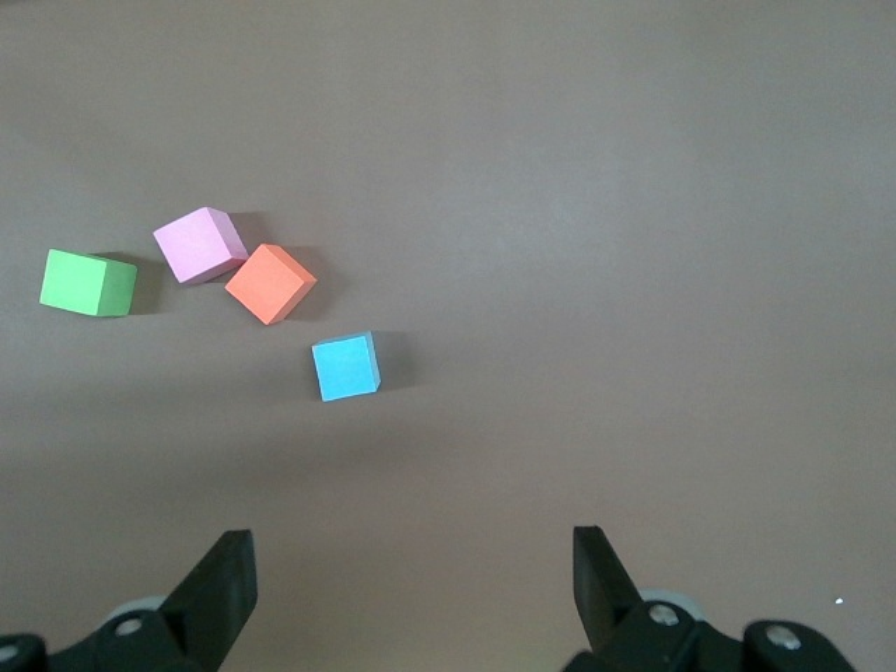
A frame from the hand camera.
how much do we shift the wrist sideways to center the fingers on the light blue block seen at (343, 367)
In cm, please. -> left 9.9
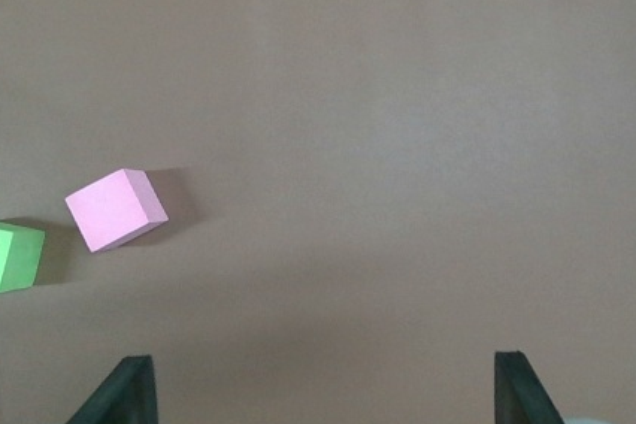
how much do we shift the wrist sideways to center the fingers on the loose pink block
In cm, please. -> left 22.4
